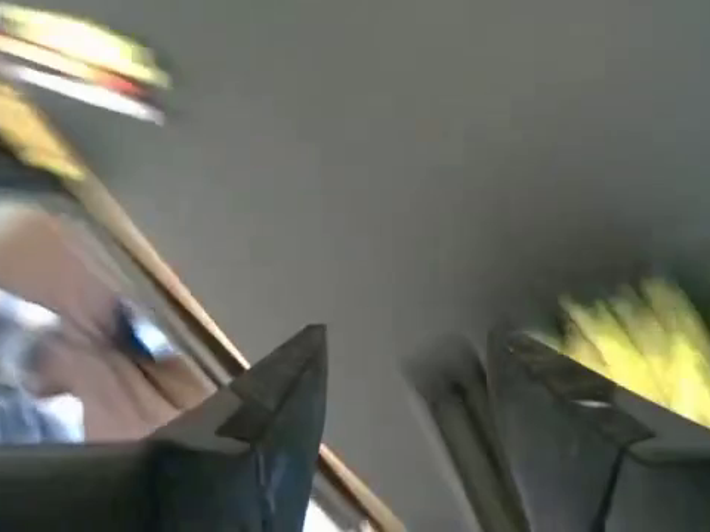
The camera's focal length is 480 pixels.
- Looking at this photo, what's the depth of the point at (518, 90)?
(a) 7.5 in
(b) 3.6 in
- (a)
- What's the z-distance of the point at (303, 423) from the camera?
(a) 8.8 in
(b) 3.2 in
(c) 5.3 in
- (b)
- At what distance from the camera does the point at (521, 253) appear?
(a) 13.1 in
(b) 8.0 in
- (b)
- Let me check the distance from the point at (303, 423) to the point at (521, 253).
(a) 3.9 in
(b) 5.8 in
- (b)
